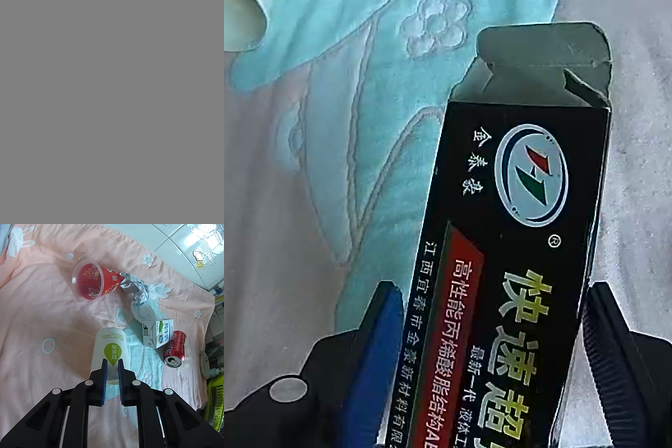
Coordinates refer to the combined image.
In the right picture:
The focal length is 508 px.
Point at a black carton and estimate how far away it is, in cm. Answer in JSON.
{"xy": [508, 267], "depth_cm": 10.9}
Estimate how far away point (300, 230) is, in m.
0.208
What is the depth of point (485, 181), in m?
0.114
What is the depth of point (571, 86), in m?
0.112
